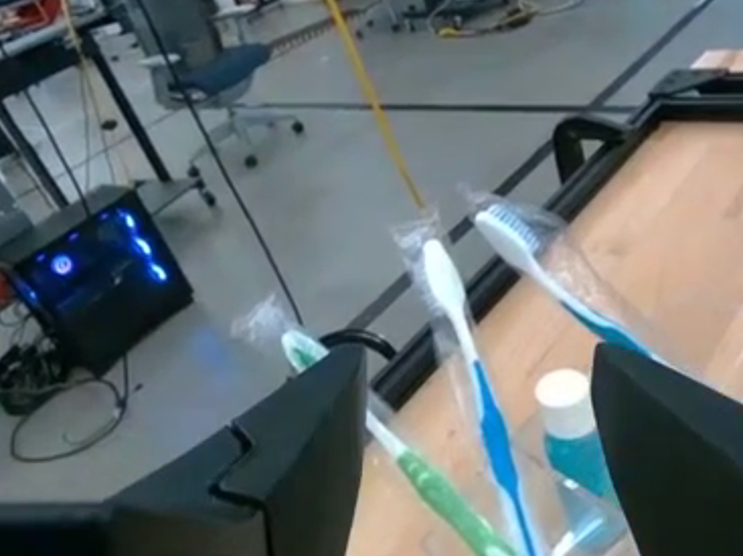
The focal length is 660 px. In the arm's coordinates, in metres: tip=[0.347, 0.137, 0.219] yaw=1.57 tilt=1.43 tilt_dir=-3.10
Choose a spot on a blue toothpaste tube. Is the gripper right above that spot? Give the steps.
Blue toothpaste tube: at (573, 431)
Where the gripper would land: below the image
Gap right in the image ≈ 0.019 m
Gap up in the image ≈ 0.114 m
Image right, in the arm's axes = (cos(yaw), sin(yaw)) = (cos(1.57), sin(1.57)) = (0.001, 1.000)
Image up, in the arm's axes = (-sin(yaw), cos(yaw)) = (-1.000, 0.001)
Move = gap right · image right + gap up · image up = 0.019 · (0.001, 1.000) + 0.114 · (-1.000, 0.001) = (-0.114, 0.019) m
Target = tip + move = (0.347, 0.137) + (-0.114, 0.019) = (0.233, 0.156) m
Length of the move = √((-0.114)² + 0.019²) = 0.116 m
Lined up (within 0.02 m)? 0.116 ≥ 0.02, so no
